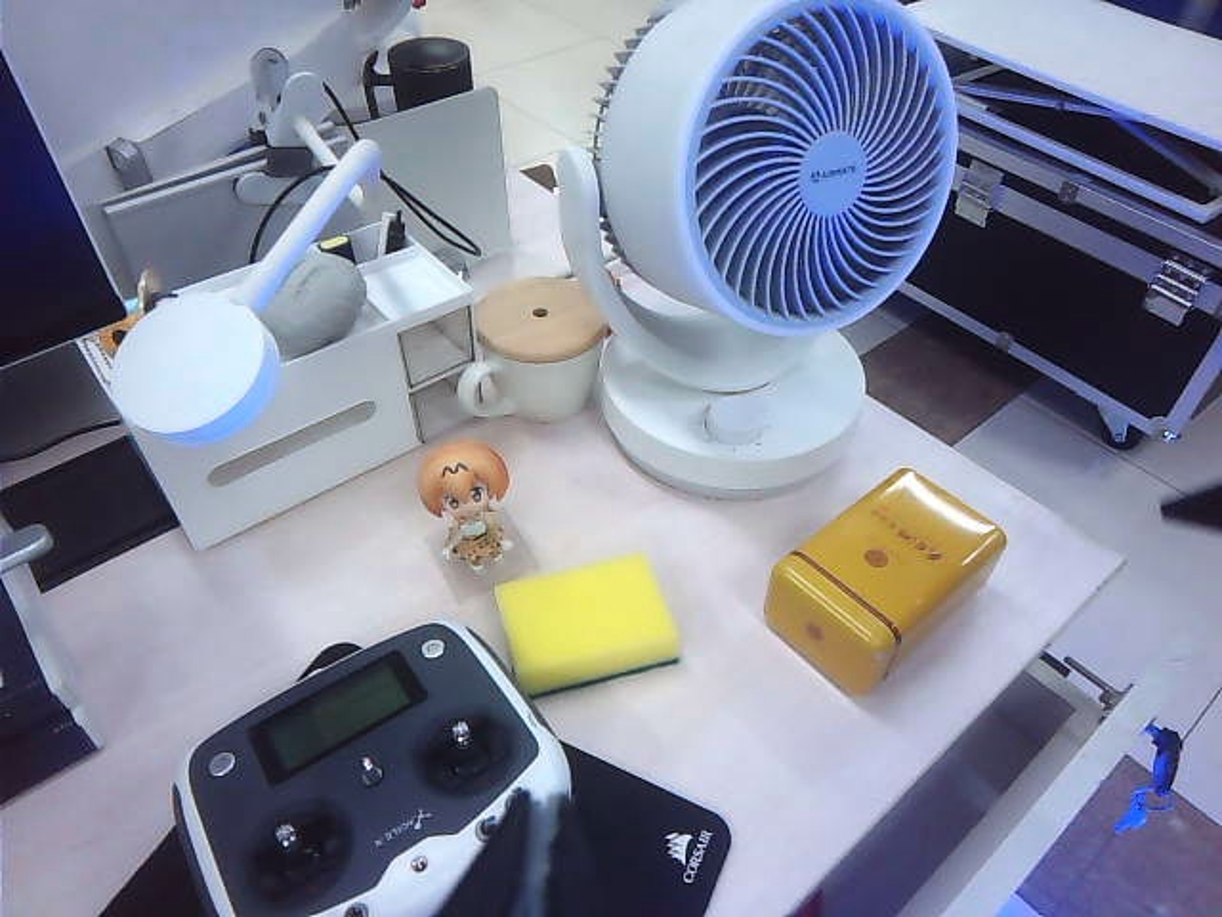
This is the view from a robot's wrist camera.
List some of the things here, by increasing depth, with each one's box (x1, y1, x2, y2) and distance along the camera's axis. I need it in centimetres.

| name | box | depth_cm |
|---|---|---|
| white desk lamp | [111, 139, 380, 443] | 34.4 |
| black mouse pad | [103, 745, 729, 917] | 46.4 |
| white fan | [559, 0, 957, 497] | 48.4 |
| yellow tin box | [766, 468, 1006, 693] | 51.1 |
| anime figurine | [416, 439, 514, 571] | 53.1 |
| yellow sponge | [495, 554, 680, 695] | 53.2 |
| gray stone | [260, 246, 367, 359] | 55.8 |
| white storage box | [132, 245, 474, 548] | 60.7 |
| white mug | [456, 340, 601, 422] | 67.0 |
| black mug | [363, 36, 474, 118] | 85.7 |

